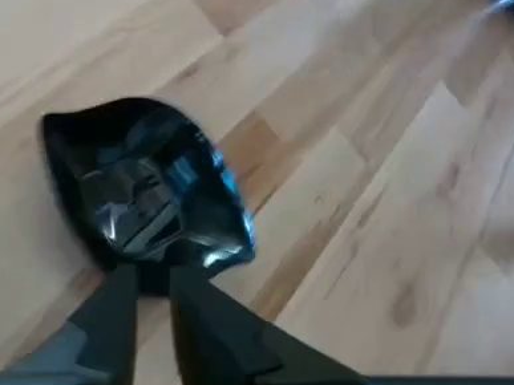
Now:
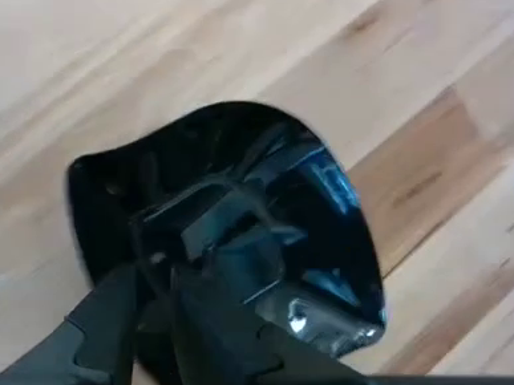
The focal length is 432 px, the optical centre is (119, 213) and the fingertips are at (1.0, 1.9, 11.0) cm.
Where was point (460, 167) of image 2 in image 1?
[273, 160]
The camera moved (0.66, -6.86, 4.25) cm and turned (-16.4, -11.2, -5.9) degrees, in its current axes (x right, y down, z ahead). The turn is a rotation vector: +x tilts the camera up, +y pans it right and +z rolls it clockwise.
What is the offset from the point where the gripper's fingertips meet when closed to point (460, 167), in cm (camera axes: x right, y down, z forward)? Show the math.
In image 1: (273, 160)
Lens distortion: small
With the camera's turn undone = (273, 160) rotated by (16.4, 11.2, 5.9) degrees = (408, 38)
Shift in y = 38 - 167 = -129 px
Pixels from centre = 38 - 213 = -175 px
Depth = (focal length * move down - pixels from centre * move ahead) / shift = (432 * (-6.86) - (-175) * 4.25) / (-129) = (-2963.52 - (-743.75)) / (-129) = -2219.77 / (-129) = 17.2 cm
Right of the camera ≈ 13.8 cm
Down from the camera ≈ -1.8 cm
From the fingertips = (right, down, depth) - fingertips = (13.8, -1.8, 17.2) - (1.0, 1.9, 11.0) = (12.8, -3.7, 6.2) cm
If I closed now, would that point be between the fingertips? no
